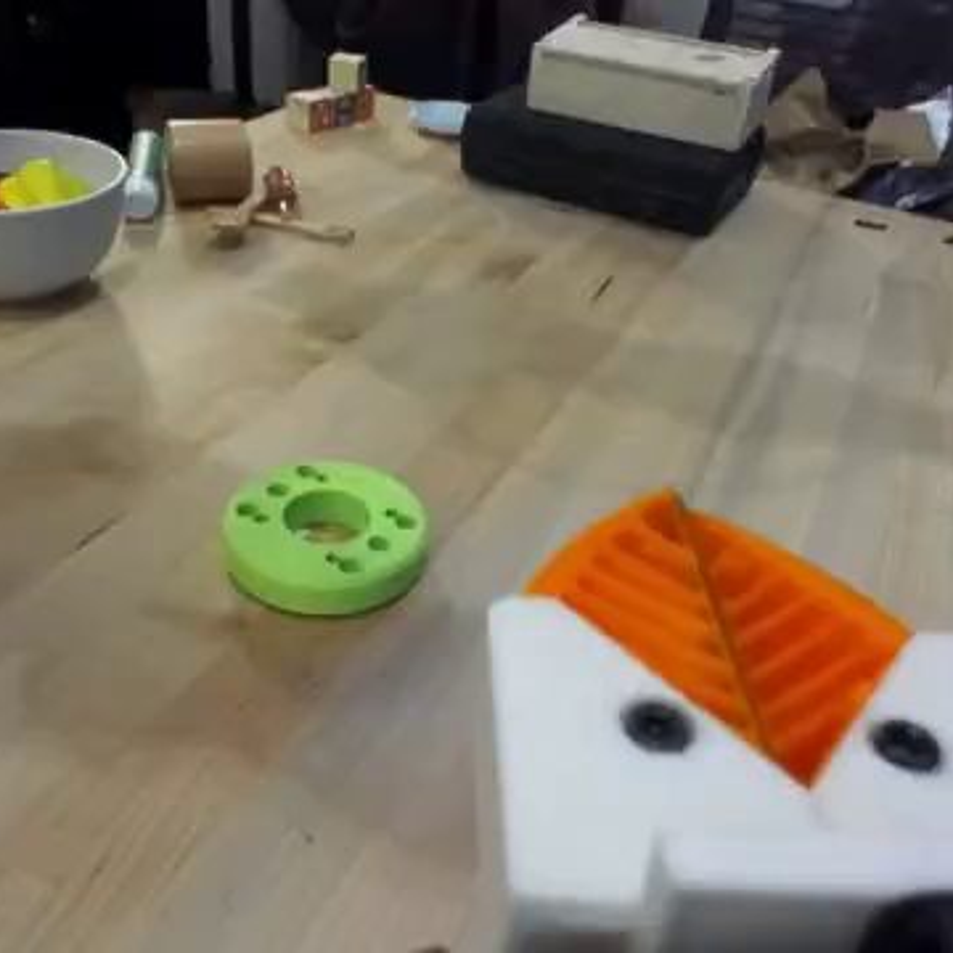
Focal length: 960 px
Query: What's the minimum gripper opening that fits around the green disc located at <324, 520> in inches? Digits only.
Result: 3.3
Query: Work out how far the white bowl located at <1, 255> is from the green disc located at <324, 520>. Give it in inches. Digits only.
Result: 10.7
Query: Does the white bowl or the green disc located at <324, 520> sit farther from the camera?
Result: white bowl
